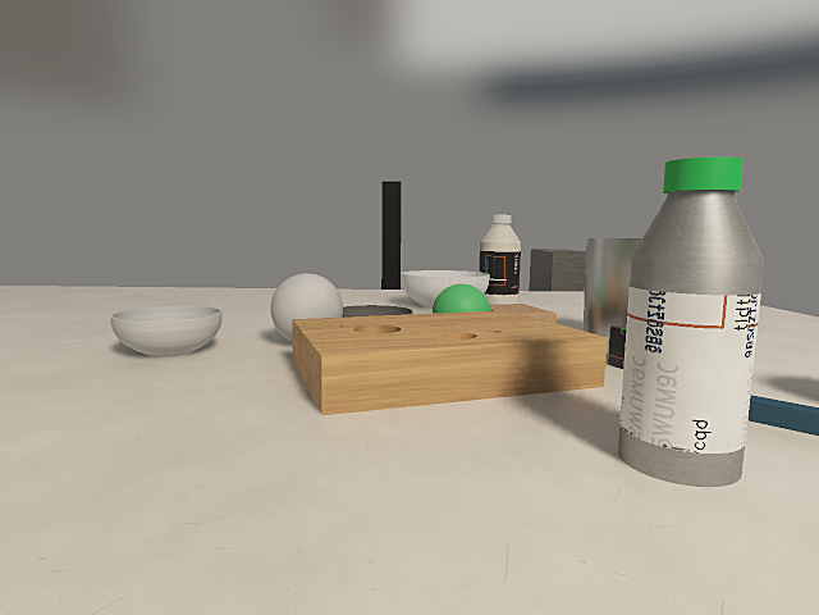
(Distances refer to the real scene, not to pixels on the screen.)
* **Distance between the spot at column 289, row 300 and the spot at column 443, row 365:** 7.5 inches
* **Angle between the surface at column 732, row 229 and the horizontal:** 64 deg
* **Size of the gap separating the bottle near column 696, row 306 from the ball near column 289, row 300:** 11.0 inches
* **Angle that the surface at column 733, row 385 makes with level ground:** 90 deg
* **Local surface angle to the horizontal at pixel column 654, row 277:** 90 deg
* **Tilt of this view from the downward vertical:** 82 deg
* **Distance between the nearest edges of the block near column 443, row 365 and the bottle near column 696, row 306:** 3.4 inches
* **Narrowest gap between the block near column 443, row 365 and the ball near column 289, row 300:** 1.3 inches
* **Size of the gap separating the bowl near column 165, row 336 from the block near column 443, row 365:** 2.9 inches
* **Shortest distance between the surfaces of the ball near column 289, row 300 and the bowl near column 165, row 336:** 1.6 inches
